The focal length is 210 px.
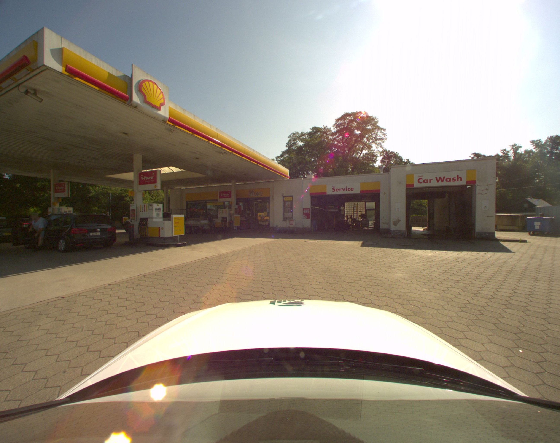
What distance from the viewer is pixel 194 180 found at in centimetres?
1965

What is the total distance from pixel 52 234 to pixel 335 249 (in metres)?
12.0

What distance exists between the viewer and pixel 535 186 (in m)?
65.7

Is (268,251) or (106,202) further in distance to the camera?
(106,202)

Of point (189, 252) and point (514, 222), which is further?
point (514, 222)

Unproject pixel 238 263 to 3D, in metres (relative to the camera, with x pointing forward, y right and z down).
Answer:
(6.17, -1.35, 1.26)

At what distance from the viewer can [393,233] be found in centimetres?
1245

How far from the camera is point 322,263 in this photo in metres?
6.01

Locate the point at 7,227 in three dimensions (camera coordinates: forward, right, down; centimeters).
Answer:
(1201, -1584, 42)

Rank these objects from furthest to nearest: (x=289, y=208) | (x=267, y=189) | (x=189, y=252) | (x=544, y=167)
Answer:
(x=544, y=167)
(x=289, y=208)
(x=267, y=189)
(x=189, y=252)

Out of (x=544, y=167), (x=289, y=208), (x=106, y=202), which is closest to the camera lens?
(x=289, y=208)

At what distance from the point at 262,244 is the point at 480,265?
7349 millimetres

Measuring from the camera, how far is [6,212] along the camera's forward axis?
27.3 meters

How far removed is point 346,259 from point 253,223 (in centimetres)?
1736

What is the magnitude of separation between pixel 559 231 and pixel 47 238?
31.1m

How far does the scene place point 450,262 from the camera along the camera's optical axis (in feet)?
19.1

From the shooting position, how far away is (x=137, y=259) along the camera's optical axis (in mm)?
6825

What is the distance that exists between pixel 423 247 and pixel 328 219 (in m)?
15.5

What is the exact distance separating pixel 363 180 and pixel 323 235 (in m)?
5.99

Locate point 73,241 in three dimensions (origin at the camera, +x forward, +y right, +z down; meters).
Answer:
(8.38, -8.40, 0.85)

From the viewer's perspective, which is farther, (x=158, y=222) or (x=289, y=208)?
(x=289, y=208)

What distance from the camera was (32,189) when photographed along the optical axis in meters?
25.8

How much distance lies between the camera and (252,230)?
18.5 meters
